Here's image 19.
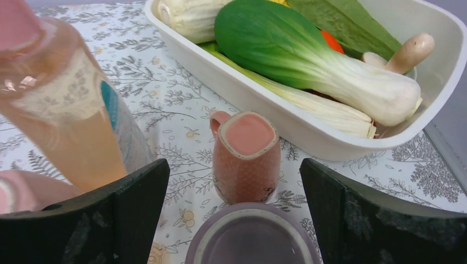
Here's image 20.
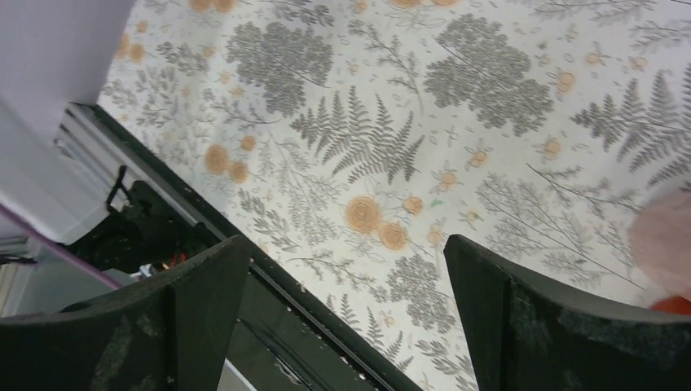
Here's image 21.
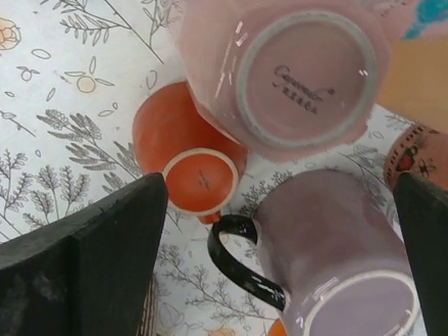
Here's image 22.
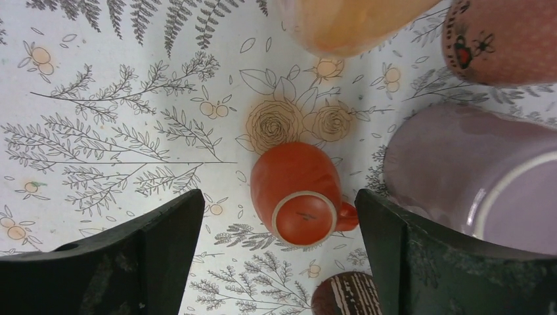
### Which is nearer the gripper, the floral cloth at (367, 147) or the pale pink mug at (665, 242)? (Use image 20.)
floral cloth

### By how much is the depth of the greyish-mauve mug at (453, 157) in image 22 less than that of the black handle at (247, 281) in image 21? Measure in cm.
8.8

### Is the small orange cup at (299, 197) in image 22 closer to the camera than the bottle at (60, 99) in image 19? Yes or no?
No

